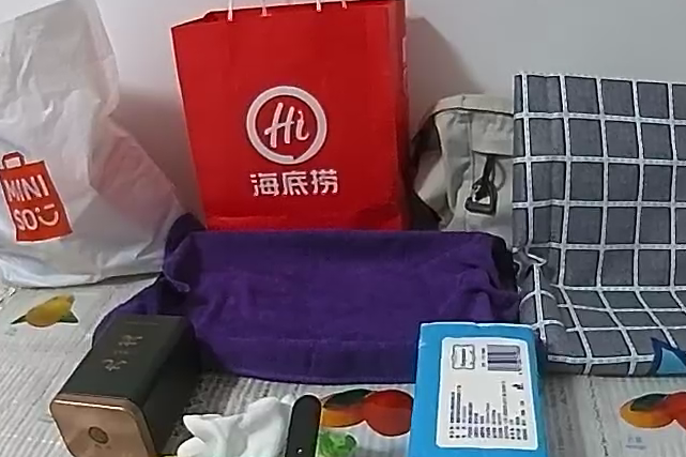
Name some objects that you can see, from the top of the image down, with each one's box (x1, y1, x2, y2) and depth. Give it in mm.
beige backpack: [412, 94, 515, 246], 676 mm
purple cloth: [105, 218, 517, 384], 645 mm

